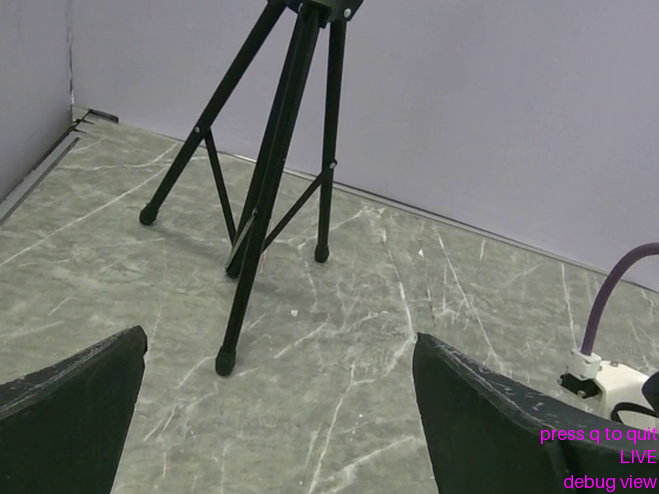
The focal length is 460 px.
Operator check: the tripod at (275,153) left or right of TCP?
Left
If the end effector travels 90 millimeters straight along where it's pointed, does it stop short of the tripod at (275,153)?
Yes
